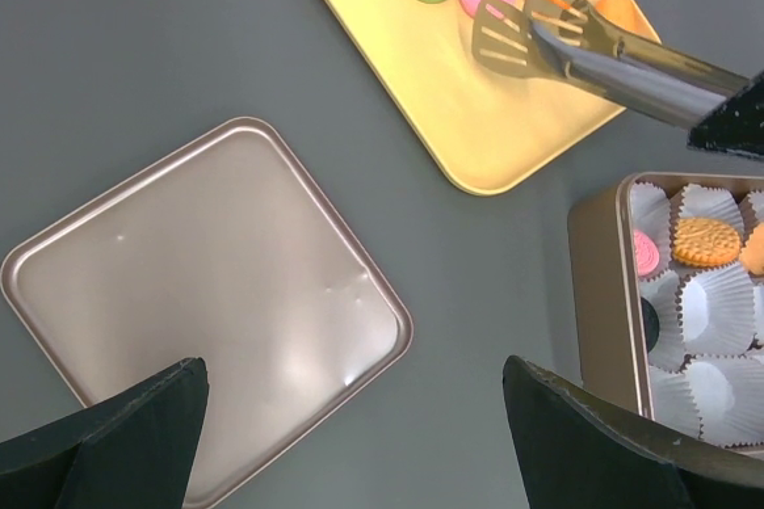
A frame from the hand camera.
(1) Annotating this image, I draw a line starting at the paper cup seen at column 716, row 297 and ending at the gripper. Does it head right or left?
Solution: Left.
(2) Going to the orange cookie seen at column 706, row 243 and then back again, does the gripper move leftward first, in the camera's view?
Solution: No.
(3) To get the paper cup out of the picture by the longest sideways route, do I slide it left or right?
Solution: Left.
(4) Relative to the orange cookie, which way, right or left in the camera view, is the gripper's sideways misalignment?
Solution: Left.
